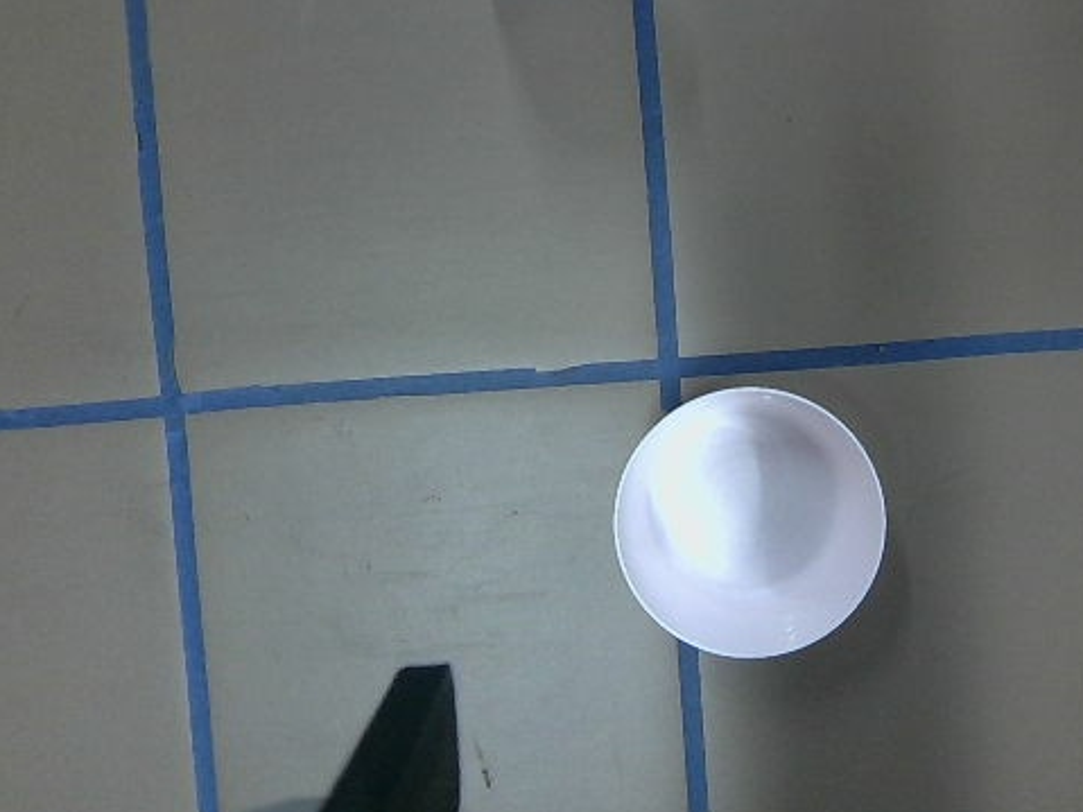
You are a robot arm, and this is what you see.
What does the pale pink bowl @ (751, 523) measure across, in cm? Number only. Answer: 12.0
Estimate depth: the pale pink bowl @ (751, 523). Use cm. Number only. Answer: 49.5
